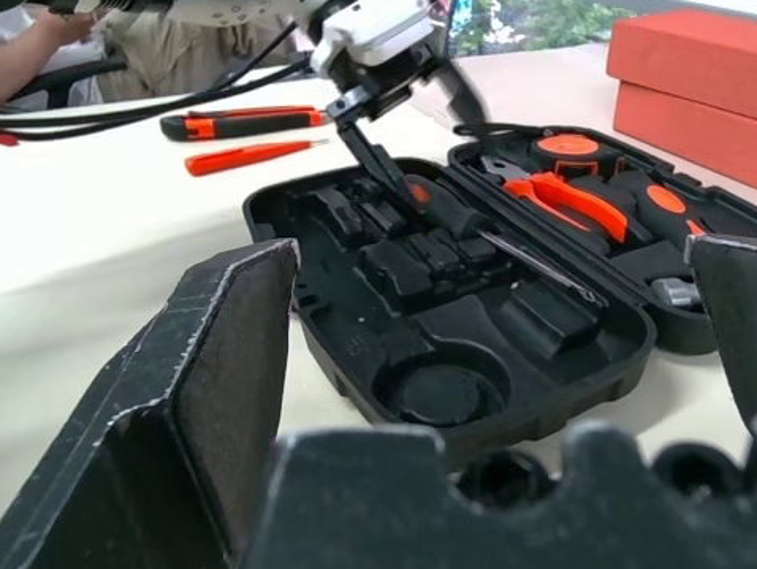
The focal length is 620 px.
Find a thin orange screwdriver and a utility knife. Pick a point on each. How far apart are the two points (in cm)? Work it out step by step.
Thin orange screwdriver: at (254, 152), depth ≈ 51.2 cm
Utility knife: at (244, 121), depth ≈ 54.6 cm
Offset across the image ≈ 3.8 cm
Depth offset = 54.6 - 51.2 = 3.4 cm
Straight-line distance = sqrt(offset across the image^2 + depth offset^2) = sqrt(3.8^2 + 3.4^2) = 5.1 cm
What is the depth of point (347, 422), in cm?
27.8
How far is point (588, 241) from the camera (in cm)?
36.1
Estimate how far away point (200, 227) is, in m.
0.422
